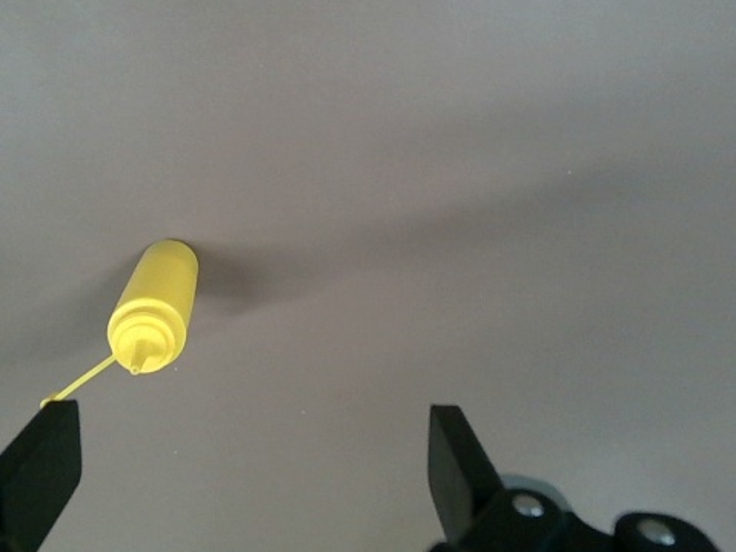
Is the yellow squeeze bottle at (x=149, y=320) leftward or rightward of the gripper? left
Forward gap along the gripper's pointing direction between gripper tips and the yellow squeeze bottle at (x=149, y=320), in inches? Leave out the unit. 7.4
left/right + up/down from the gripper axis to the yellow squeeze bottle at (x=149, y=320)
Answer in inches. 3.0 to the left; 1.3 down
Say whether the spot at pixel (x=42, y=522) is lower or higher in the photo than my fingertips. lower
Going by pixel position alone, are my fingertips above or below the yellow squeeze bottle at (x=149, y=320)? below
